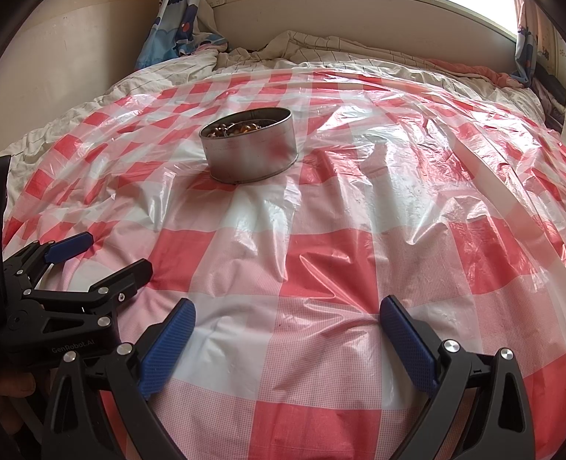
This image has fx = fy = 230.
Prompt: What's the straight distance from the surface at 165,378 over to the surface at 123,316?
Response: ~7.0 cm

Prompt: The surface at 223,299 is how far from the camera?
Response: It's about 11.6 cm away.

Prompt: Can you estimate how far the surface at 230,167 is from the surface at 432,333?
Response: Close to 19.6 cm.

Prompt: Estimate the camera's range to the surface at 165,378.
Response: The depth is 6.7 cm.

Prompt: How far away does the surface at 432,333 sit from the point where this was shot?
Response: Approximately 6.7 cm.

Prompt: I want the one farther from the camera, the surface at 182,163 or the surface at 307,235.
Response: The surface at 182,163, by depth.

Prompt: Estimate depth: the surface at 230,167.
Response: It's 20.1 cm away.

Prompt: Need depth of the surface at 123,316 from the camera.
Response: 11.0 cm from the camera.

